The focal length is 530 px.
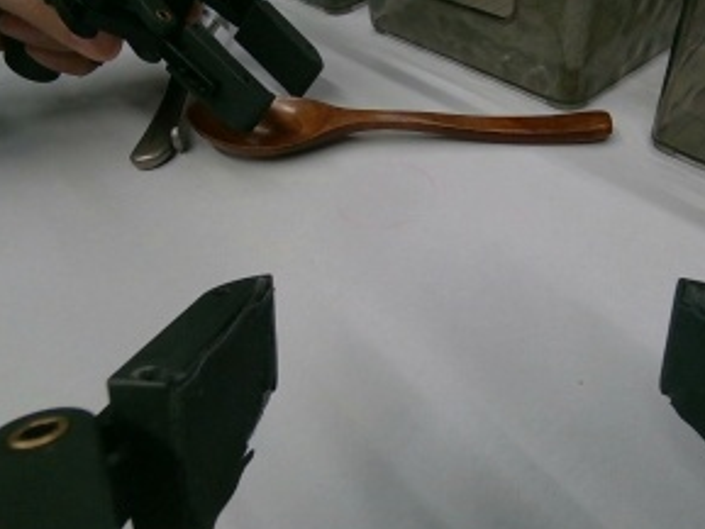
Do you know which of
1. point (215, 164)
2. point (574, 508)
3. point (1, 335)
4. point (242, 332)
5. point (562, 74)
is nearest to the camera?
point (242, 332)

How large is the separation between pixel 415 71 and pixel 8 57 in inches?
7.51

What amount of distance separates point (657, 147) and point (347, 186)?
0.410 feet

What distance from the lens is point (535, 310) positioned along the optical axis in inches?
6.19

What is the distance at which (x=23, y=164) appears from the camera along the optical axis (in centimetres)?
27.2

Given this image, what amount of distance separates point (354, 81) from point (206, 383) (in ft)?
0.773

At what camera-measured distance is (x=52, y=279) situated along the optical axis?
0.210m

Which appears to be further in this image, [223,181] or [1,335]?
[223,181]

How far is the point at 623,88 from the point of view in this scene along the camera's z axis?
0.750 ft

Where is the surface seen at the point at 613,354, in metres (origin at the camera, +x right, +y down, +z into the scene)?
(0.074, 0.026, 0.142)

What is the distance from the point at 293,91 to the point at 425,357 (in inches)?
6.15

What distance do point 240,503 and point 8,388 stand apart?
91 millimetres

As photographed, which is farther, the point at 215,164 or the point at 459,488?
the point at 215,164

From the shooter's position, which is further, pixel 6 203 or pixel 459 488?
pixel 6 203

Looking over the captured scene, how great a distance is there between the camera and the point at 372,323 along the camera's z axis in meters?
0.167

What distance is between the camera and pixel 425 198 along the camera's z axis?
20.2 centimetres

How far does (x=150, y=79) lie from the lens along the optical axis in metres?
0.314

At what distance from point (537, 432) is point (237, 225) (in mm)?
135

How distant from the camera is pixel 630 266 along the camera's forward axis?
161 millimetres

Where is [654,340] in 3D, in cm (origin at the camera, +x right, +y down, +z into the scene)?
(8.7, 2.2, 14.2)

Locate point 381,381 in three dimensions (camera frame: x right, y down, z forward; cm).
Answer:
(0.9, 3.4, 15.2)

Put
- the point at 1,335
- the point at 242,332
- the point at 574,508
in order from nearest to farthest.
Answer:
the point at 242,332 < the point at 574,508 < the point at 1,335

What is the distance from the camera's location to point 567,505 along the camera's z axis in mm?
119
